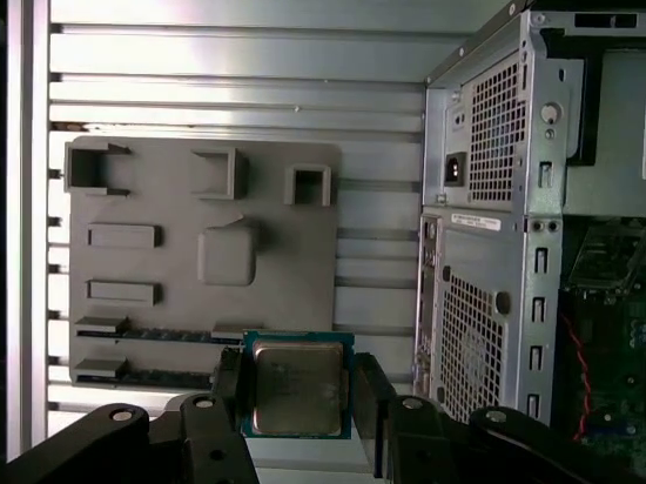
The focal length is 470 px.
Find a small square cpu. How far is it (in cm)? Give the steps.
Pixel: (297, 384)
Edges: (295, 333), (295, 437)
Size in the image = 437 − 333 = 104 px
Actual size ≈ 3.5 cm
Depth = focal length × actual size / size in the image = 470 × 3.5 / 104 = 15.8 cm
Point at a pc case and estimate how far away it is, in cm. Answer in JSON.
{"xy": [480, 226], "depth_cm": 25.0}
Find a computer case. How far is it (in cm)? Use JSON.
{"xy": [492, 132], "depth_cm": 27.4}
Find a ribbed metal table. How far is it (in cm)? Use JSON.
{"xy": [234, 62], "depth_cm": 37.5}
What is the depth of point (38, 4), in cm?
37.8
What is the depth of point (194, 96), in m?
0.379
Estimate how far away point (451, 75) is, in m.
0.318
